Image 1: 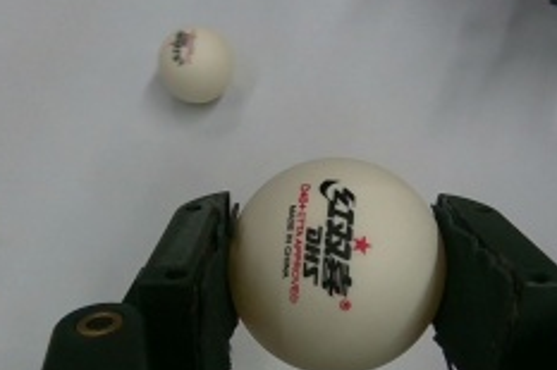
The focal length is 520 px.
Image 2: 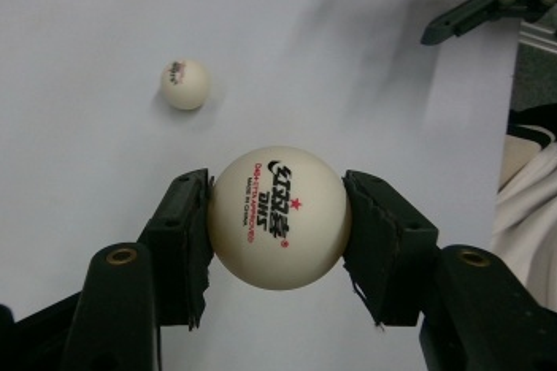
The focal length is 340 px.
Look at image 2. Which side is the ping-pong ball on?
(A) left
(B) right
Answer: (A) left
